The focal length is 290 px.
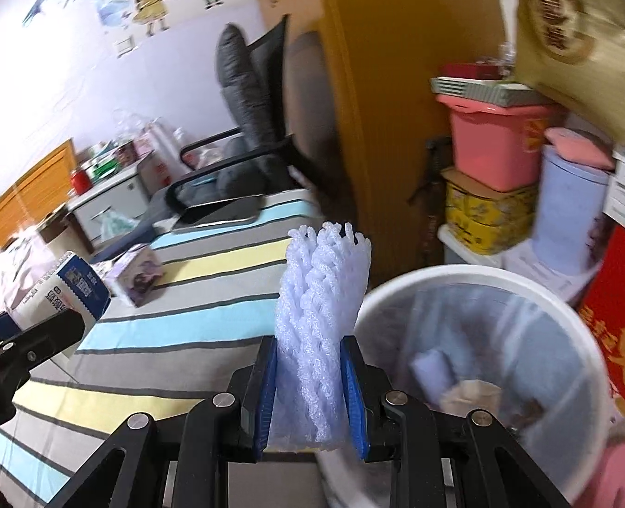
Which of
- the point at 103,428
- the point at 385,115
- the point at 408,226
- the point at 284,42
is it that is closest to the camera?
the point at 103,428

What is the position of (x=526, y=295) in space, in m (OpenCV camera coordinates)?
(0.199, 0.035, 0.209)

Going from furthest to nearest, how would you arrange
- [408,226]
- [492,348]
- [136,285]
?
[408,226] > [136,285] > [492,348]

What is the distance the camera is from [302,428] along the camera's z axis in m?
0.081

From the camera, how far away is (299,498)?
0.124m

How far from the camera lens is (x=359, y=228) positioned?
76.0 cm

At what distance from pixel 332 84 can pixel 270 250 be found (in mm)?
453

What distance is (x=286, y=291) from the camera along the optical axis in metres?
0.122

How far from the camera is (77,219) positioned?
0.389m

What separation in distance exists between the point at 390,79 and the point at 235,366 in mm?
622

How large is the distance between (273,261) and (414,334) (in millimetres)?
172

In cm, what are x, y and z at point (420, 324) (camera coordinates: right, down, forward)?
(10.9, 7.0, 26.7)

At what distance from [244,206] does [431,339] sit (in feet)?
1.099

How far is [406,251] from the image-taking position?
2.675ft

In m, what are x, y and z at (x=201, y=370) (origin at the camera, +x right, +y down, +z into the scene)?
(-0.094, 0.098, 0.216)

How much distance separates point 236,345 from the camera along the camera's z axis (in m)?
0.232

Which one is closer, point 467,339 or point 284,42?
point 467,339

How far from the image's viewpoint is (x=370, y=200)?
697 mm

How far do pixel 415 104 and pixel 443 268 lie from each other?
19.86 inches

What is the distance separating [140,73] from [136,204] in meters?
0.702

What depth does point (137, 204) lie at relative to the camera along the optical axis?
2.716 ft

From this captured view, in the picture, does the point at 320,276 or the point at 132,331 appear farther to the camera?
the point at 132,331
